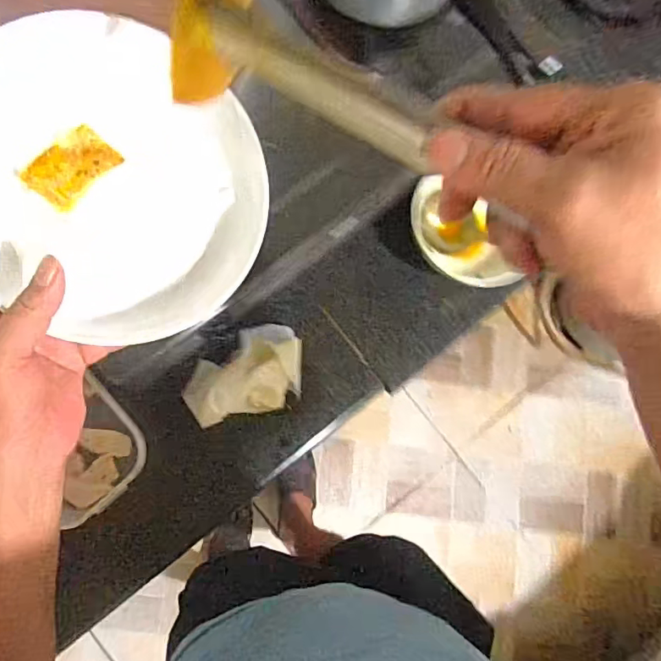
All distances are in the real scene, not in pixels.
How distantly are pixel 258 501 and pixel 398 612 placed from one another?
2.901ft

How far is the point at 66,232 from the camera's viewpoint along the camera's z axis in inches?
12.83

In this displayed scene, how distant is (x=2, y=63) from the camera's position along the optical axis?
0.295 m

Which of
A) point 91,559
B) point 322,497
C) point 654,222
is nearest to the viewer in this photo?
point 654,222

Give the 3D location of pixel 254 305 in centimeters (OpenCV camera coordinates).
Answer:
(-10.5, -3.0, 70.5)

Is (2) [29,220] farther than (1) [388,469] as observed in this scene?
No

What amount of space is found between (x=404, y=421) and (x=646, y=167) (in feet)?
4.013

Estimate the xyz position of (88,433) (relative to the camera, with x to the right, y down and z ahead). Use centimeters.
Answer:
(-31.4, 13.5, 64.4)

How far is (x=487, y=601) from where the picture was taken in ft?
4.463

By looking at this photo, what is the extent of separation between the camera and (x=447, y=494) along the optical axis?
139.0cm

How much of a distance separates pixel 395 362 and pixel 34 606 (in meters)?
0.548

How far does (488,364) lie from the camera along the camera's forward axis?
5.056 ft

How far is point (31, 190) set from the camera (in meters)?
0.316

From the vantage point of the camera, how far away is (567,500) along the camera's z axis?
142.5cm

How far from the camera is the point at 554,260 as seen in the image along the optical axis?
0.792 ft

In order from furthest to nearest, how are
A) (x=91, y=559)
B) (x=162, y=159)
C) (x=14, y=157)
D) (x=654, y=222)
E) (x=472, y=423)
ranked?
(x=472, y=423)
(x=91, y=559)
(x=162, y=159)
(x=14, y=157)
(x=654, y=222)

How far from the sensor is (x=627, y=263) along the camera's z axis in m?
0.227

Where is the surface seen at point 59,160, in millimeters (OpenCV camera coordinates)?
(-168, -104, 319)

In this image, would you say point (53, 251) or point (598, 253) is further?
point (53, 251)

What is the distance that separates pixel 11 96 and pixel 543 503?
4.849 feet

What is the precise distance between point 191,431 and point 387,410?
80.3 centimetres

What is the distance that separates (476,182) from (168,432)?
0.530m
